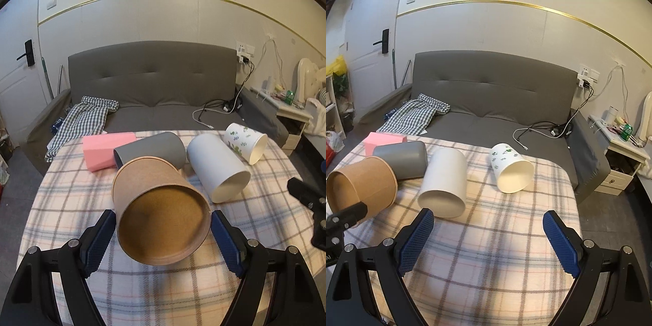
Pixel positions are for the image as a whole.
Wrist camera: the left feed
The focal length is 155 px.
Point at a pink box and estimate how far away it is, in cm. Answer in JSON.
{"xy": [108, 150], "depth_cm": 24.6}
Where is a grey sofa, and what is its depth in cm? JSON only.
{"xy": [153, 83], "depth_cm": 86.2}
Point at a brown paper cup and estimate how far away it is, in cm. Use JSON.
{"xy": [153, 201], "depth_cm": 10.7}
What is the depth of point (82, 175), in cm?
26.8
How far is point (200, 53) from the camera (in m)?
0.75
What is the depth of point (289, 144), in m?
1.00
